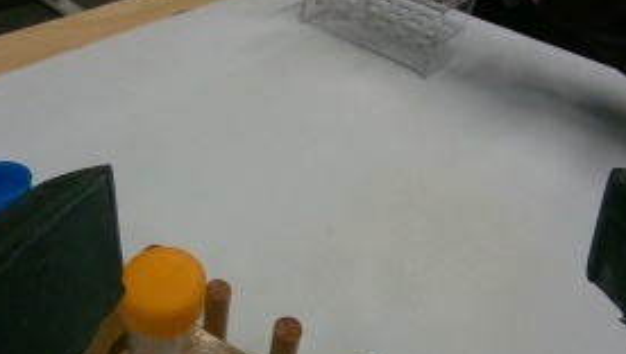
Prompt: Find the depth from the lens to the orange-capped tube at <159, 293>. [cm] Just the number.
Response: 11.9

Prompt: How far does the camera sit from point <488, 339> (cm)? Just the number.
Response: 27.0

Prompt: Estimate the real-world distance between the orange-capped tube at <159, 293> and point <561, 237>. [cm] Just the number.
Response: 30.2

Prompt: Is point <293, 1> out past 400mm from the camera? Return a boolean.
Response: true

